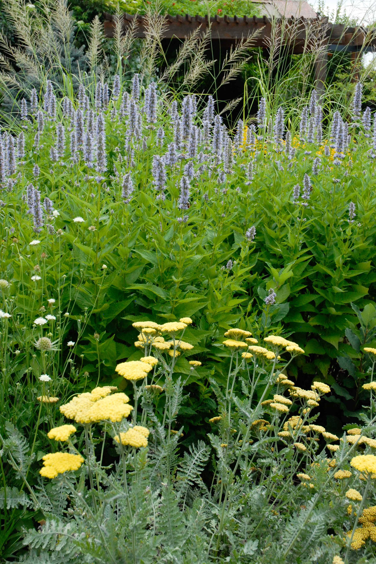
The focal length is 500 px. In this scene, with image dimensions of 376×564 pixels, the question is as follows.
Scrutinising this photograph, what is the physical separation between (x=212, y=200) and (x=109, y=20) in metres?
9.85

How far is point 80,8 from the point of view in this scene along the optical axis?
12.2 meters

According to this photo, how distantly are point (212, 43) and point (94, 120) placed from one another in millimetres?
11073

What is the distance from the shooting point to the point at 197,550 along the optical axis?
1.60m

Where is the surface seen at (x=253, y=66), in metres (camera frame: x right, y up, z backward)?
(1.66, 5.50, -12.80)

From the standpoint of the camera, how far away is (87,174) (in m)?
3.42

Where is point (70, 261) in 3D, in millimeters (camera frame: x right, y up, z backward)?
(-688, 117, -2926)

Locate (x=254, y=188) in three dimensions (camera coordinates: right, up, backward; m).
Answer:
(0.51, 0.72, -3.86)

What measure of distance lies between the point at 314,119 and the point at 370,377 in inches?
99.1

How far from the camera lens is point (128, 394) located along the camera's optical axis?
2.59 metres

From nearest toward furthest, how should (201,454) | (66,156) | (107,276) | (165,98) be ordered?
1. (201,454)
2. (107,276)
3. (66,156)
4. (165,98)

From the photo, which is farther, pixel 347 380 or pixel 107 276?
pixel 347 380

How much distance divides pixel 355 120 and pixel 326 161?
2.74 feet

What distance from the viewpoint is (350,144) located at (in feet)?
14.9

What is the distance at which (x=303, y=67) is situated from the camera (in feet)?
18.6

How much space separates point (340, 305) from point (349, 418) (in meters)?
0.77

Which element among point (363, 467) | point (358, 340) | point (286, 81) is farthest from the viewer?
point (286, 81)

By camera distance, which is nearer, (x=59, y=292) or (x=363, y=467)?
(x=363, y=467)

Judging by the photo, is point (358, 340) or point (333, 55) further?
point (333, 55)

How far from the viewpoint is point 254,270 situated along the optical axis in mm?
3699

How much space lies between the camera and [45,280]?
104 inches

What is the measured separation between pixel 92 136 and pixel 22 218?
68 cm

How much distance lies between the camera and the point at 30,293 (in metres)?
2.67
